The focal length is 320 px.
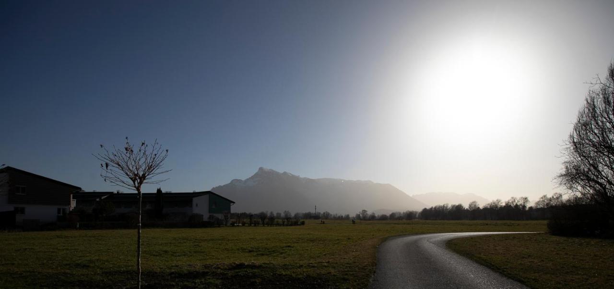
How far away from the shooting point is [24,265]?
1614cm

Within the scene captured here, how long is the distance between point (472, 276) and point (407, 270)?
9.32ft

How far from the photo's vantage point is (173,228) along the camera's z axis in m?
54.6

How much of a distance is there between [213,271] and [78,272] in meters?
6.32

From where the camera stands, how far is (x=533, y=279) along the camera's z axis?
13.8 metres

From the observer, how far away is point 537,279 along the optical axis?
13.8m

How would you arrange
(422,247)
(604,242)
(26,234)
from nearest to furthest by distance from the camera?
(422,247)
(604,242)
(26,234)

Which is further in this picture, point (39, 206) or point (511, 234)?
point (39, 206)

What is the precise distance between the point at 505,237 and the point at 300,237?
22.3 metres

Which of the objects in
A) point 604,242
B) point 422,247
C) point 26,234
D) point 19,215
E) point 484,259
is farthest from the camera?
point 19,215

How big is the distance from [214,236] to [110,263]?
19.0 m

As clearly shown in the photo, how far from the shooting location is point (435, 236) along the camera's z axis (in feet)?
120

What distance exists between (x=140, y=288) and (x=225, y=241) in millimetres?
18060

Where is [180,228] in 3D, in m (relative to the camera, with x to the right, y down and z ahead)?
(-21.82, 14.53, 55.22)

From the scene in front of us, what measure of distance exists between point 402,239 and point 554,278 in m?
19.9

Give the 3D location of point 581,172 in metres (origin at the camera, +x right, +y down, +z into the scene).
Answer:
(28.13, 2.88, 32.81)

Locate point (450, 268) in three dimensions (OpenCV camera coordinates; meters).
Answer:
(7.39, 6.35, 16.45)

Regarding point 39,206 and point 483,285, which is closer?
point 483,285

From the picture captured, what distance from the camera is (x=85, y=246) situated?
80.1 ft

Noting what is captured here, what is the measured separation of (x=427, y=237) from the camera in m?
35.2

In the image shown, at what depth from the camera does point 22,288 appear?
1241cm

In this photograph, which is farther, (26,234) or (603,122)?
(26,234)

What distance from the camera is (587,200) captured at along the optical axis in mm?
39750
